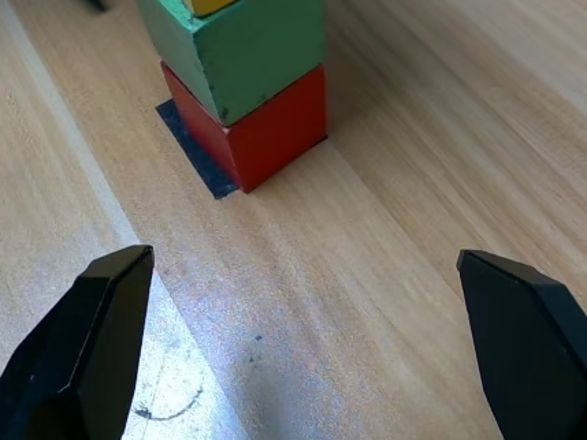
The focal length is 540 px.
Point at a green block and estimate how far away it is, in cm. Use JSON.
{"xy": [238, 55], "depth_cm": 14.5}
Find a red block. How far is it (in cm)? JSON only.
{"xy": [251, 148], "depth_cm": 17.9}
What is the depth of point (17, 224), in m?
0.20
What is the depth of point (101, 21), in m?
0.25
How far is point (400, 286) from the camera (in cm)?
17.6
